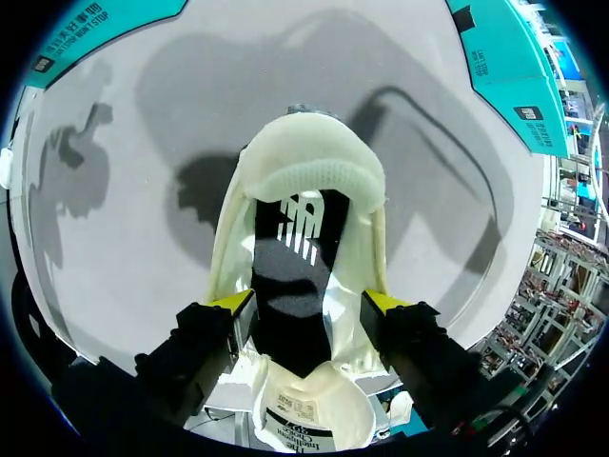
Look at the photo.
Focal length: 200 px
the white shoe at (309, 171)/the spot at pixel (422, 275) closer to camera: the white shoe at (309, 171)
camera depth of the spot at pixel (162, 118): 12.9 centimetres
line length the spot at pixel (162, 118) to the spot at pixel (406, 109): 24.0 centimetres
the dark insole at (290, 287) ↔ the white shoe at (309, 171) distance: 9.6 centimetres
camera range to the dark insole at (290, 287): 14.3 centimetres
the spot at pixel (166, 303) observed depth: 17.0 centimetres
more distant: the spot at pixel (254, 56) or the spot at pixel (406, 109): the spot at pixel (406, 109)
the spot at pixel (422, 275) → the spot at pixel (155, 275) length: 31.7 centimetres
